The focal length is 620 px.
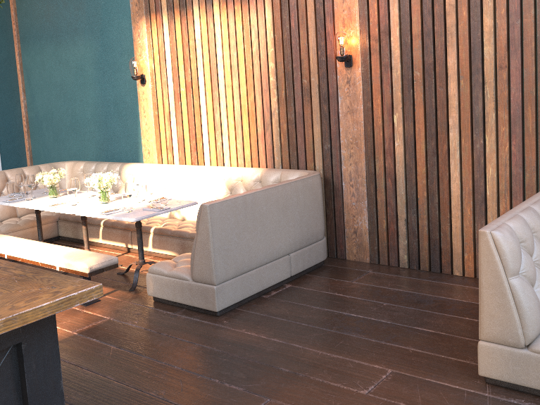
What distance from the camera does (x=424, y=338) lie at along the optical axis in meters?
4.13

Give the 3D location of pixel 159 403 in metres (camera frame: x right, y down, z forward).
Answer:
(-0.61, 1.09, 3.46)

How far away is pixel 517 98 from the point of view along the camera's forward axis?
4.75m

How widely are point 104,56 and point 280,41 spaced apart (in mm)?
2773

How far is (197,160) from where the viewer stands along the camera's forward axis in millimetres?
6898

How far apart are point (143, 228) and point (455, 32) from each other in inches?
140

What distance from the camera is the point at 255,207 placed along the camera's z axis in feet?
16.1

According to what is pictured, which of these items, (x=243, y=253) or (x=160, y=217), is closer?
(x=243, y=253)

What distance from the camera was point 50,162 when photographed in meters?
8.73

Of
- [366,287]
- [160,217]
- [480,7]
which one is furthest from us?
[160,217]

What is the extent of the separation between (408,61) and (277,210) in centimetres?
166

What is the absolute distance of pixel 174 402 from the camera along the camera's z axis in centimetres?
346

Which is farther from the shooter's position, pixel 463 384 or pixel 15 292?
pixel 463 384

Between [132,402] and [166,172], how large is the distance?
3.74 metres

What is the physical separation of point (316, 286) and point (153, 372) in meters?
1.83

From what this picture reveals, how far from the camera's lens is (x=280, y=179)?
236 inches

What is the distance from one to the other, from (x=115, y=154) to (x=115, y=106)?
621 mm

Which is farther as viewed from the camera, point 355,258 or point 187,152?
point 187,152

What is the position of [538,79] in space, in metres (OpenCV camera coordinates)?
(1.98, -0.91, 4.64)

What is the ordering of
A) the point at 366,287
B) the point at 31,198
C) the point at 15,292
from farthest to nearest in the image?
the point at 31,198 → the point at 366,287 → the point at 15,292

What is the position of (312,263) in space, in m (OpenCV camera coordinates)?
(0.37, 0.54, 5.62)

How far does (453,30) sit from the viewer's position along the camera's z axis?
494 cm

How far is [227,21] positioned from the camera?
6275 mm
